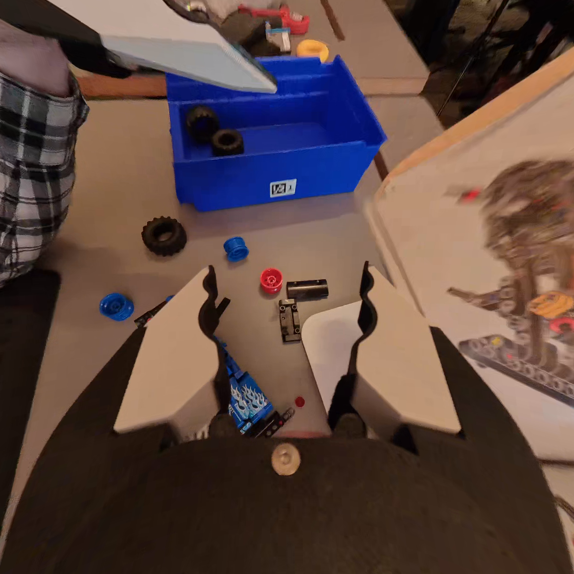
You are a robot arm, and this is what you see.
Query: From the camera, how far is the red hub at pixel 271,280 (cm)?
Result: 34.2 cm
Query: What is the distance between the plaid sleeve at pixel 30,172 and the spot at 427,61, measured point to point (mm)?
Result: 982 mm
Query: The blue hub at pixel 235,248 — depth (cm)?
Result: 33.5 cm
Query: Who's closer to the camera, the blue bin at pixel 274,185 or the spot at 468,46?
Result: the blue bin at pixel 274,185
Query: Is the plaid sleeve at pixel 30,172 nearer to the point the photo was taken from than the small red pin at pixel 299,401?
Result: yes
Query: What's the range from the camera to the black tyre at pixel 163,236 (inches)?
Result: 14.4 in
